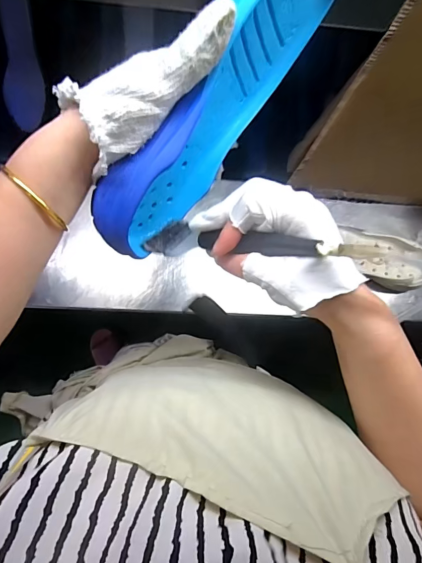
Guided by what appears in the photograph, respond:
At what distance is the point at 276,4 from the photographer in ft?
0.88

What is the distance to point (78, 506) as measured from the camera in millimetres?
178

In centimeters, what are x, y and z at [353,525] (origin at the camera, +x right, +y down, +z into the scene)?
(7.6, 13.1, 19.4)

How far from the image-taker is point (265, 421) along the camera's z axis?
0.25 m

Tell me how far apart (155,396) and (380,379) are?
16.4cm

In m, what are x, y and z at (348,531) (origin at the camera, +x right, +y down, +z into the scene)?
(0.072, 0.132, 0.191)

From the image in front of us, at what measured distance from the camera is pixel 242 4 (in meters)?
0.24

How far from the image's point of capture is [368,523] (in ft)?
0.64

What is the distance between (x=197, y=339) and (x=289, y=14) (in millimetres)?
328

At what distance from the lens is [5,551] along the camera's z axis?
15.2 centimetres

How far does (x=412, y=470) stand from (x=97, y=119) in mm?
330

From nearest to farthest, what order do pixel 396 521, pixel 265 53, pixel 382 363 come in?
pixel 396 521, pixel 382 363, pixel 265 53

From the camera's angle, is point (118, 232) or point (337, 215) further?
point (337, 215)

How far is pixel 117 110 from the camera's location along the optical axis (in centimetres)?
24.1

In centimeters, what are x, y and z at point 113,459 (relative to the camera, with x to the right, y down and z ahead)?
(-5.4, 10.0, 19.9)

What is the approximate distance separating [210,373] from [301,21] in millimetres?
276

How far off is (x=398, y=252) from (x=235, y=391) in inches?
20.33

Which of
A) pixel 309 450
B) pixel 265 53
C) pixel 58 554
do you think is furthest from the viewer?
pixel 265 53

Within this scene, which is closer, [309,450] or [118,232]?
[309,450]

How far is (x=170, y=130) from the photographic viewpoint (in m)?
0.27

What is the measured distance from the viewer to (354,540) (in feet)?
0.61

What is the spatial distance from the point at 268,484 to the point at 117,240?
0.645 ft
